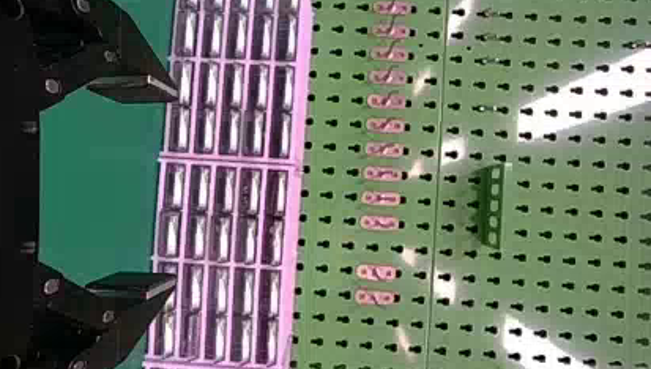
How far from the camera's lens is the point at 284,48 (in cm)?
56.0

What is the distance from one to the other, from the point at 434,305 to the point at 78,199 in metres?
0.627

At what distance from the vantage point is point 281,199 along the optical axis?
541mm

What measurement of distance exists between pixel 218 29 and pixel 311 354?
0.627 metres

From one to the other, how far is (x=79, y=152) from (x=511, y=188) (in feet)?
2.210

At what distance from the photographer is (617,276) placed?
0.669m

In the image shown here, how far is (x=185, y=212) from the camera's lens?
0.543 m

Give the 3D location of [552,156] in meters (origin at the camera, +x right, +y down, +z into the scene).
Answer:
(0.460, -0.056, 0.685)

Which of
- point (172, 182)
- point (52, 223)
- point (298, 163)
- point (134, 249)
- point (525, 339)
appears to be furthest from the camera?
point (525, 339)

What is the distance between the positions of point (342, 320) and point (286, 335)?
0.482 feet

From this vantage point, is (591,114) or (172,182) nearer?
(172,182)

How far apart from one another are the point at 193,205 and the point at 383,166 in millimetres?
370

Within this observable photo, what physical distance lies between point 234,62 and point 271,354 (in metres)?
0.474

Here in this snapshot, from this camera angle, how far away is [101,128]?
1.435ft

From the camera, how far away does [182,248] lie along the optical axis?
0.542 m

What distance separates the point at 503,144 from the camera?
2.262 feet

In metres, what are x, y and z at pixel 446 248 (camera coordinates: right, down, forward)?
(0.244, 0.129, 0.683)

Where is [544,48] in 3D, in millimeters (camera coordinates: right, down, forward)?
(450, -280, 696)

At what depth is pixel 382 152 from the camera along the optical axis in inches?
27.39

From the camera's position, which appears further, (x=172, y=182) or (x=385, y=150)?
(x=385, y=150)

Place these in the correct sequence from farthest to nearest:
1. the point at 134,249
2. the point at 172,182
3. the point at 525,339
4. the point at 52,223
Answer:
the point at 525,339
the point at 172,182
the point at 134,249
the point at 52,223

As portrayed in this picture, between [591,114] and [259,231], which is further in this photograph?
[591,114]

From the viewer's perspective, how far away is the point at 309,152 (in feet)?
2.297
